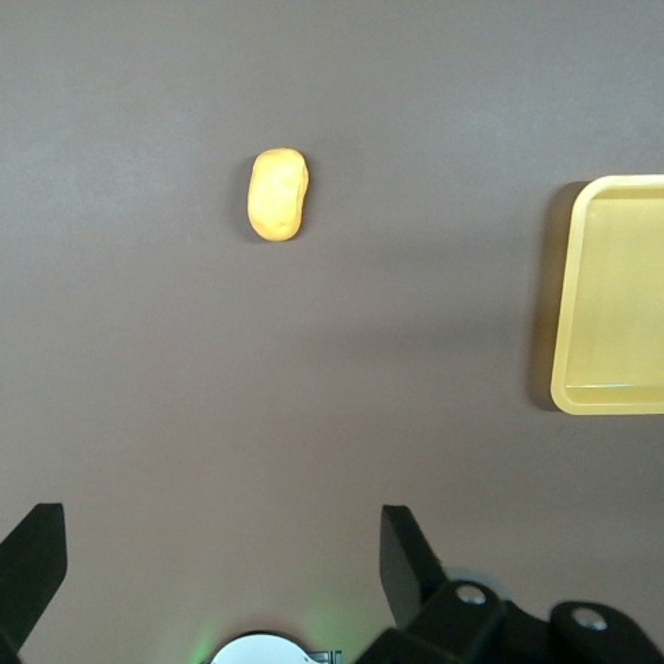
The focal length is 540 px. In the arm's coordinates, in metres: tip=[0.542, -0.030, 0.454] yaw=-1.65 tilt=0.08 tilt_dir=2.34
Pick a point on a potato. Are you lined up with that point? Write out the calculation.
Potato: at (278, 180)
Spot straight below the gripper: (270, 333)
Offset right in the image ≈ 0.012 m
Offset up in the image ≈ 0.157 m
Image right, in the arm's axes = (cos(yaw), sin(yaw)) = (cos(-1.65), sin(-1.65)) = (-0.079, -0.997)
Image up, in the arm's axes = (-sin(yaw), cos(yaw)) = (0.997, -0.079)
Move = offset right × image right + offset up × image up = 0.012 × (-0.079, -0.997) + 0.157 × (0.997, -0.079) = (0.156, -0.024) m
Goal = tip + move = (0.542, -0.030) + (0.156, -0.024) = (0.698, -0.054) m
Length of the move = √(0.156² + (-0.024)²) = 0.158 m
Lined up (within 0.02 m)? 0.158 ≥ 0.02, so no
